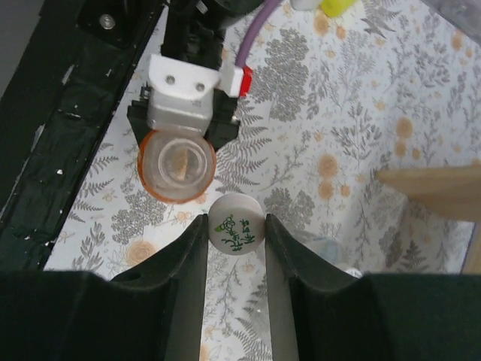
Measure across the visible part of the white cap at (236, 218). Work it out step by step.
Real span: about 3.0 cm
Edges: (236, 193), (236, 254)
Apparent span = 254 - 193 = 61 px
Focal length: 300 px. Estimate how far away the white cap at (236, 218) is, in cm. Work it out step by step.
Depth = focal length * real span / apparent span = 300 * 3.0 / 61 = 14.8 cm
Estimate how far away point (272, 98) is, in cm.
47.2
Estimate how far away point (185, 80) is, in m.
0.20
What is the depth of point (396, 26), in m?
0.54
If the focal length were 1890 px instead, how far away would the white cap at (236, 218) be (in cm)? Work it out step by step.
Depth = focal length * real span / apparent span = 1890 * 3.0 / 61 = 93.0 cm
